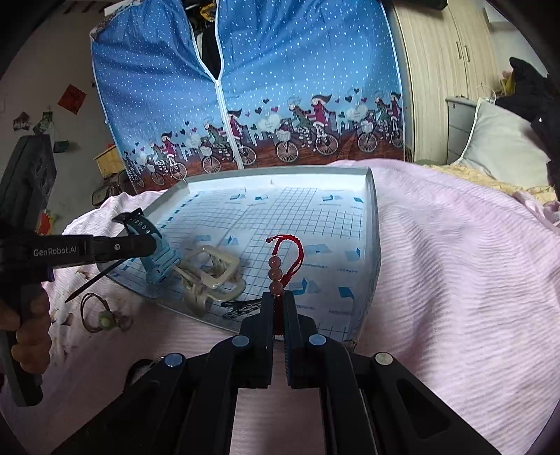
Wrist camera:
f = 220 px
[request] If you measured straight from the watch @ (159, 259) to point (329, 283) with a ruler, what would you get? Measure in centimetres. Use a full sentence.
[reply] A string stretched from the watch @ (159, 259) to point (329, 283) would measure 15.2 centimeters.
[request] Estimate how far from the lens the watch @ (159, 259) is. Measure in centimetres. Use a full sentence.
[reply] In this image, the depth of the watch @ (159, 259) is roughly 17.4 centimeters.
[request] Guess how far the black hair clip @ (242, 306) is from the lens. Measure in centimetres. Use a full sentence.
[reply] Along the camera's viewing axis, the black hair clip @ (242, 306) is 16.9 centimeters out.
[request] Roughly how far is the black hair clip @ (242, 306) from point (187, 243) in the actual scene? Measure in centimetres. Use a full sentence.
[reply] The vector from the black hair clip @ (242, 306) to point (187, 243) has a length of 14.0 centimeters.
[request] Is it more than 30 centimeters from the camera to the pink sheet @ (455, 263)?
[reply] No.
